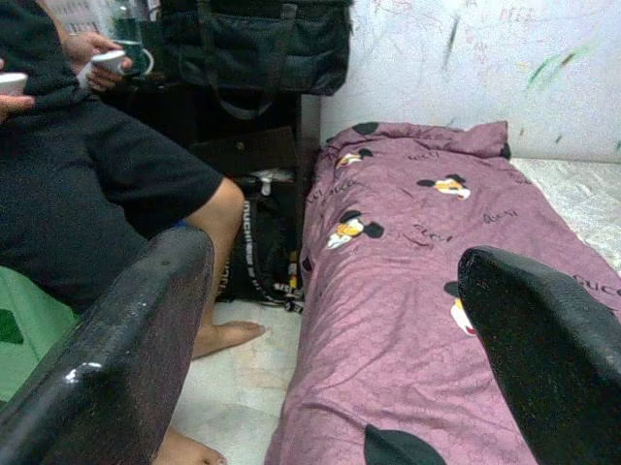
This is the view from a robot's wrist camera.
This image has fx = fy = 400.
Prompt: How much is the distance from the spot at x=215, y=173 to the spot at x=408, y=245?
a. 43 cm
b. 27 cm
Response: a

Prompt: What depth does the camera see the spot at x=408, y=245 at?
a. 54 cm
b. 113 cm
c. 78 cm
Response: c

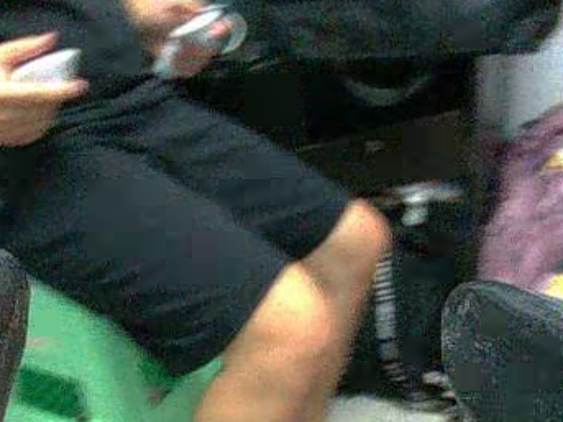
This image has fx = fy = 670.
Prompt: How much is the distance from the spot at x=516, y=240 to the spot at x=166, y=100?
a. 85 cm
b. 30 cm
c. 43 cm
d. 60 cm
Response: d

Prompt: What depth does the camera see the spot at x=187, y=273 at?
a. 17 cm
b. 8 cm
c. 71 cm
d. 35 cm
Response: c

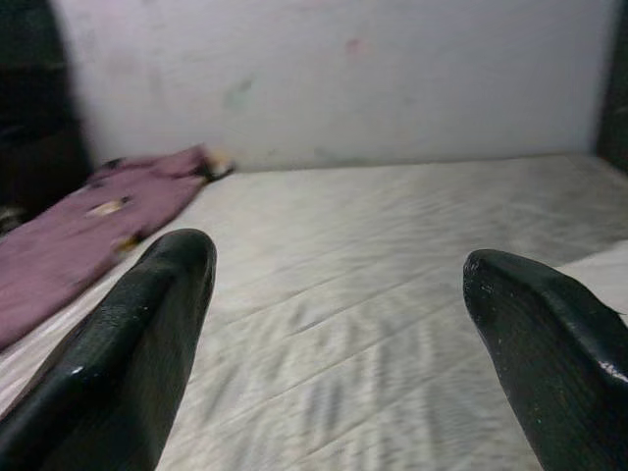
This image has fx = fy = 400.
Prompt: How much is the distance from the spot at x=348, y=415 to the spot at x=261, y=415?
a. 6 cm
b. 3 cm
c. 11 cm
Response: c

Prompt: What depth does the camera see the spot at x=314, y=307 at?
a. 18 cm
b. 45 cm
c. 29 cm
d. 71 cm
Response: d

